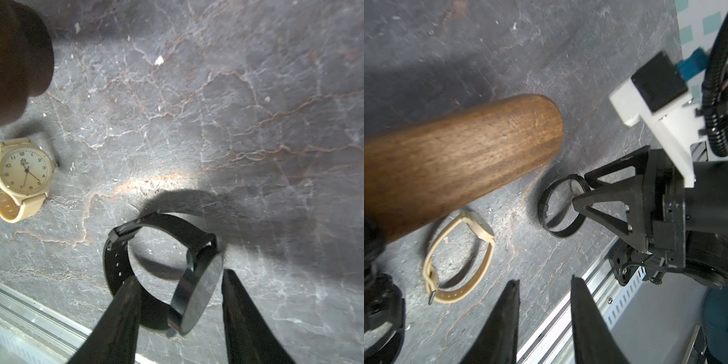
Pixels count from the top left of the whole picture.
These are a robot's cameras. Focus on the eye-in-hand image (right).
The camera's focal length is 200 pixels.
how should u move the fingers to reach the long brown wooden stand at (439,164) (side, height, depth)
Answer in inches. Format: JSON Use signs: + is right and down and forward. Answer: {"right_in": -2.1, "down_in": -1.8, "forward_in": 1.4}
